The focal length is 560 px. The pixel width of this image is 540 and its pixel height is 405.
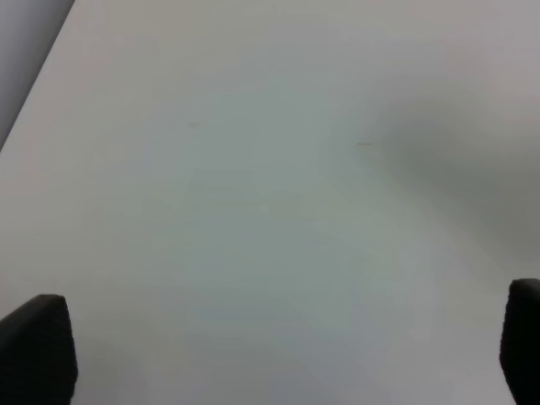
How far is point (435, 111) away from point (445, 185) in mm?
73

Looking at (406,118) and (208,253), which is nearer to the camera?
(208,253)

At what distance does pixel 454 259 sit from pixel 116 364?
241 mm

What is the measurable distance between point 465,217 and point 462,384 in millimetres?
122

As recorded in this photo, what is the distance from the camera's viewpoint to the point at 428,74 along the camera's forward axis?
488 mm

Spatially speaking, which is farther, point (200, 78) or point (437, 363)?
point (200, 78)

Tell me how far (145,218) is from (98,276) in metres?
0.055

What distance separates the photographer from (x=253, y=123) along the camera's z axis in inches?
18.41

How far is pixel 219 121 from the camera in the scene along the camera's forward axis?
1.539 ft

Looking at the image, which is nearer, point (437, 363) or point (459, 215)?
point (437, 363)

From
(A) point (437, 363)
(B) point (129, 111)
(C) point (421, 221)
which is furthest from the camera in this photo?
(B) point (129, 111)

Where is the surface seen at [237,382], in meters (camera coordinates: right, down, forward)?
(-0.021, 0.115, 0.360)

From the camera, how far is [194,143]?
458 millimetres

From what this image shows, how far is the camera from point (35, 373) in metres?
0.103

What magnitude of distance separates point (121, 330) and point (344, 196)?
188mm

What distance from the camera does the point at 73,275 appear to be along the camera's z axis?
401mm

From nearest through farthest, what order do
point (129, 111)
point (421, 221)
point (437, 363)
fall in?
point (437, 363)
point (421, 221)
point (129, 111)

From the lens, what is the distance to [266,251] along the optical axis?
16.01 inches

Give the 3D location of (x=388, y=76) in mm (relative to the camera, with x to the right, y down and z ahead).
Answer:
(103, -110, 489)

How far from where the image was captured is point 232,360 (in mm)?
367

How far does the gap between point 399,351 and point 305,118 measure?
0.204 meters

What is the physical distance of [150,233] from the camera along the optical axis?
1.367 ft

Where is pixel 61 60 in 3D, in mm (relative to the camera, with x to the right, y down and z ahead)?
(-188, -129, 510)
